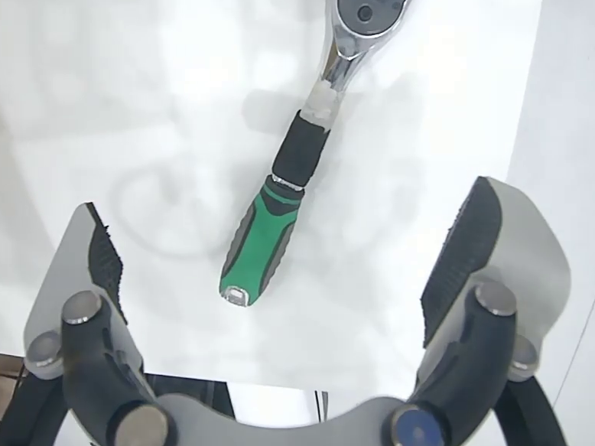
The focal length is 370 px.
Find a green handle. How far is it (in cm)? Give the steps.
Position in the image: (261, 238)
Edges: (236, 232), (282, 253)
Apparent size = √((282 - 236)² + (253 - 232)²) = 51 px
Actual size ≈ 2.7 cm
Distance from the camera = focal length · actual size / apparent size = 370 · 2.7 / 51 = 19.6 cm
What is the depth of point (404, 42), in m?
0.172
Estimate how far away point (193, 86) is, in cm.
19.4
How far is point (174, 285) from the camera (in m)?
0.257
